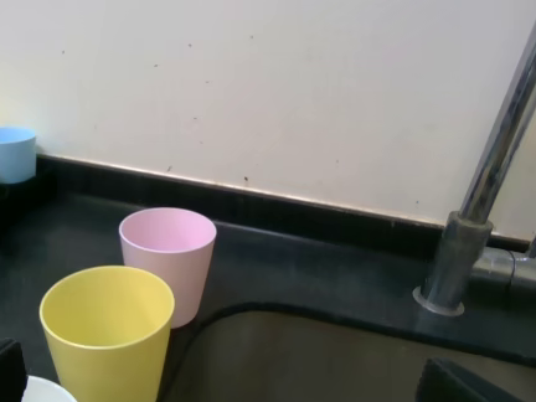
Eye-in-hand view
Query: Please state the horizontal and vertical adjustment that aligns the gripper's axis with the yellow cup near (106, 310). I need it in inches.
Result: left: 3.2 inches, then down: 4.0 inches
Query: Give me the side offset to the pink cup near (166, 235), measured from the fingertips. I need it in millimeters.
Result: left: 53 millimeters
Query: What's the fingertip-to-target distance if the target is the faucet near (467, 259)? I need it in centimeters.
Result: ~34.7 centimeters
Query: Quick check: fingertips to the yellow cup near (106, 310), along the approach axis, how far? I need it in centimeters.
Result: ~14.2 centimeters
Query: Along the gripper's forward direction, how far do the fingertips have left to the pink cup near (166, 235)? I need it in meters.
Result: ~0.245 meters
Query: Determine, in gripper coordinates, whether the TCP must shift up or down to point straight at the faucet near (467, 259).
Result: down
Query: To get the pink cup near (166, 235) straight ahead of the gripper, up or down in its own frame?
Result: down
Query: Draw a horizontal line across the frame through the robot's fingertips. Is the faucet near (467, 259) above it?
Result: yes
